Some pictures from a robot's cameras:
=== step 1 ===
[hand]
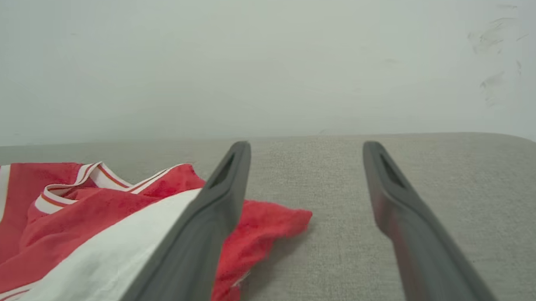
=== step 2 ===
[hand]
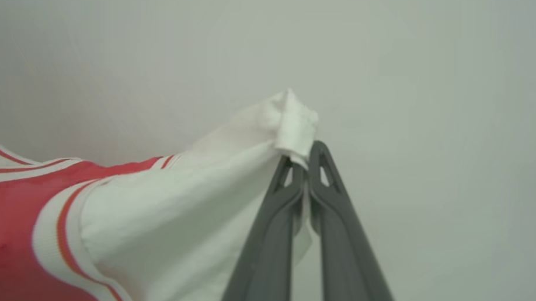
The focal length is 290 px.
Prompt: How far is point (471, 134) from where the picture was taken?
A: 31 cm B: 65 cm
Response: A

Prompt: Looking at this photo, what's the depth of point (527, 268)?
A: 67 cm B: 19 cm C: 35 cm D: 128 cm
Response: C

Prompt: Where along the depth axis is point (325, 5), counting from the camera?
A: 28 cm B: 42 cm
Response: A

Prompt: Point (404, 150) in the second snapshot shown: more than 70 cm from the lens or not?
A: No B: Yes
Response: A

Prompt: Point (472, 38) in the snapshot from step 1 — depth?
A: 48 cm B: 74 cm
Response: A

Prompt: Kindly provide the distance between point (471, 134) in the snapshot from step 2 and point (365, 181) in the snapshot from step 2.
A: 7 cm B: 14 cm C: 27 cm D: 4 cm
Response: B

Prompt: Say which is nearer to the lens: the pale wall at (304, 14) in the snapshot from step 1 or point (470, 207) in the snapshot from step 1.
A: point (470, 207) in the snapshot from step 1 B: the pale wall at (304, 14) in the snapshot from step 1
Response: A

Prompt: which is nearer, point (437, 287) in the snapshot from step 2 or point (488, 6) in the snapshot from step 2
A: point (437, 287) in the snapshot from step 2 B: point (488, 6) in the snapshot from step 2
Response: B

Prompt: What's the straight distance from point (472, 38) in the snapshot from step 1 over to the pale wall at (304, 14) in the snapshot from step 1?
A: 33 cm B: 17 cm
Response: A

